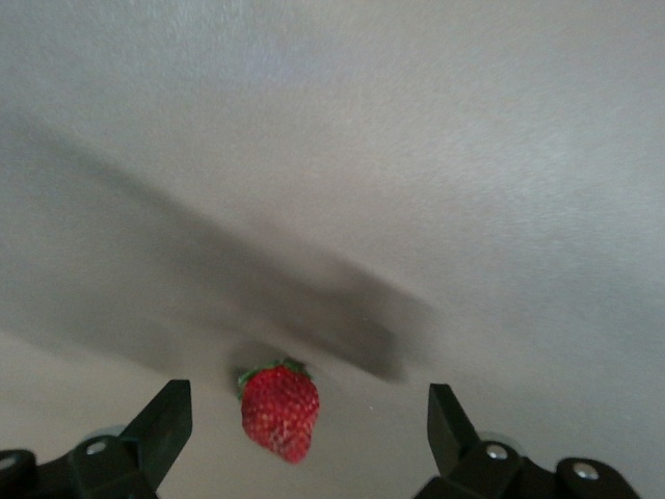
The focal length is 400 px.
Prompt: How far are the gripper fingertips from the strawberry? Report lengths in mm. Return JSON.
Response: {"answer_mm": 18}

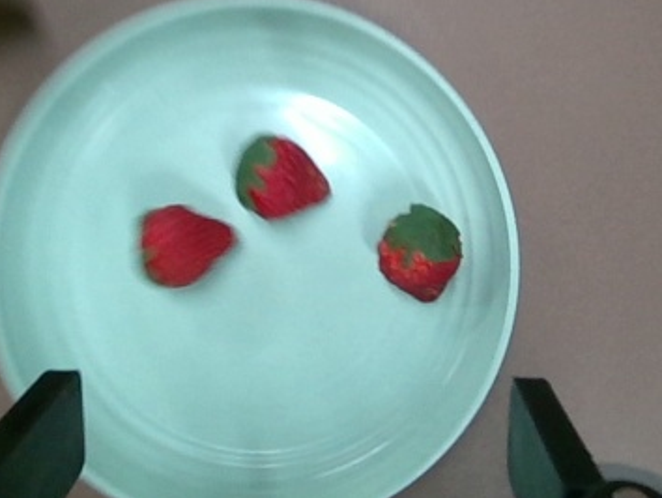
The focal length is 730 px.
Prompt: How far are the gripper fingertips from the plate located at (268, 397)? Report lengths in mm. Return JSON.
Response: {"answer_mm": 126}

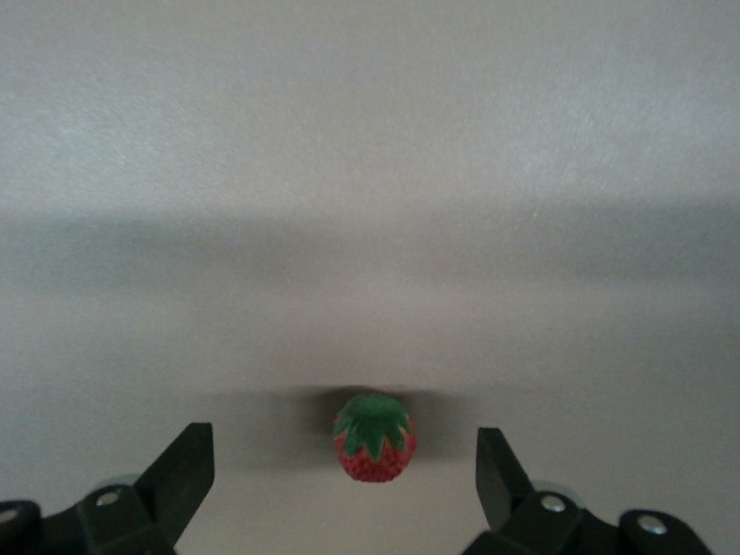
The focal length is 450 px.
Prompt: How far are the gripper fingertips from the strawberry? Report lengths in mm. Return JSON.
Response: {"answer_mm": 16}

